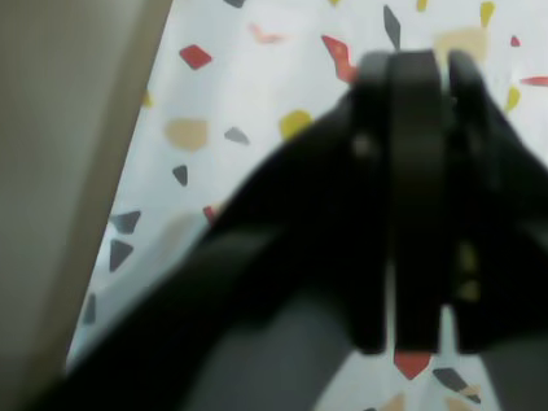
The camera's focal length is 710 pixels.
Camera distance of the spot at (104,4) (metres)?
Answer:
Around 0.251 m
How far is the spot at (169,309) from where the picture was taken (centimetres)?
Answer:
Around 7.3 cm
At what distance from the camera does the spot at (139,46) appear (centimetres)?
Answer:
Around 24.8 cm
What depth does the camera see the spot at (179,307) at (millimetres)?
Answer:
Around 73 mm
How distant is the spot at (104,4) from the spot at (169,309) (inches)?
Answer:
Around 7.9 in
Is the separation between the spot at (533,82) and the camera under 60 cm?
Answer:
Yep
